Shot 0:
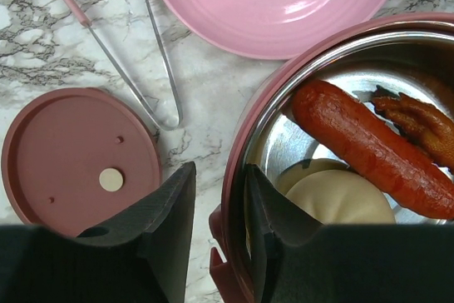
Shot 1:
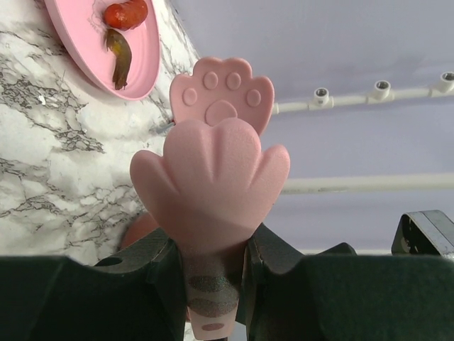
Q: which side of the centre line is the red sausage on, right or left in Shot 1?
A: Left
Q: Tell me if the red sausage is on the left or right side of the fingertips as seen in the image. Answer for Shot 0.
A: Right
